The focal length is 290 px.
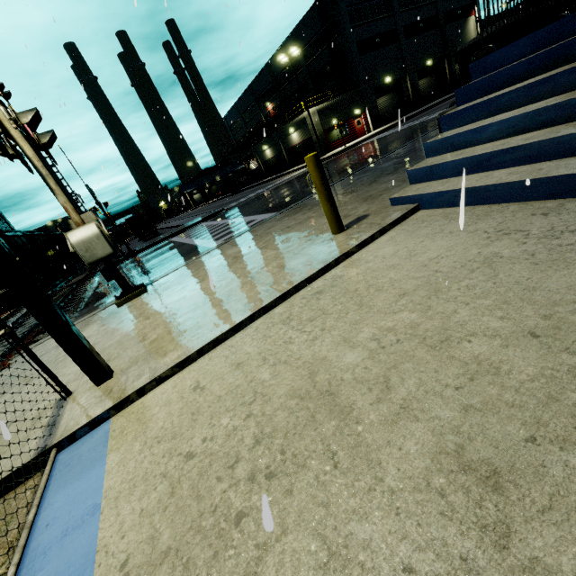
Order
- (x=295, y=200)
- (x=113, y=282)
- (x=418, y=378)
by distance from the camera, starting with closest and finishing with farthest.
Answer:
(x=418, y=378), (x=295, y=200), (x=113, y=282)

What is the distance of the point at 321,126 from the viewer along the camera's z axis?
32125 mm

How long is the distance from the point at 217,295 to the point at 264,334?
161 centimetres

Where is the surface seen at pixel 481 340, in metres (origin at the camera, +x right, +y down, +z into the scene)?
(1.16, 0.32, 1.73)

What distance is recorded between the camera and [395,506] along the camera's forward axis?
3.88 feet

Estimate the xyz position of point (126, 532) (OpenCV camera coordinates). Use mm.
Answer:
(-889, 1344, 1584)

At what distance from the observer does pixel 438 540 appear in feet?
3.41

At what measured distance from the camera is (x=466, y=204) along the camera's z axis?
3.57 m

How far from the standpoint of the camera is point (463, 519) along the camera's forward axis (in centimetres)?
106

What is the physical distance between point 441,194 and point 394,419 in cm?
329

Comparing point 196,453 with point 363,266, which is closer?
point 196,453

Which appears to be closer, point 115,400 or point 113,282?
point 115,400

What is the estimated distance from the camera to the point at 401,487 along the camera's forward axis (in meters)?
1.23

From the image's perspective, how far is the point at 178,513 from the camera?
5.10ft

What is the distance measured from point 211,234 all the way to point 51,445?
11.8 meters

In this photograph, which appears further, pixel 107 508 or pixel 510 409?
pixel 107 508

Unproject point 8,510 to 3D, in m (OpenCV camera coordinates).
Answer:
(-2.14, 1.71, 2.21)

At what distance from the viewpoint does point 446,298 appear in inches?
86.6

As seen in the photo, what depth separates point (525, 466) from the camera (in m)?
1.12

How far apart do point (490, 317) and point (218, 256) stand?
5.85m

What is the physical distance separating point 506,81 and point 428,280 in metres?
3.92

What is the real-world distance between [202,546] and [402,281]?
2353 mm

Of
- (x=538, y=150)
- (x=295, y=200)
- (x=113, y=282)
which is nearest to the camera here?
(x=538, y=150)
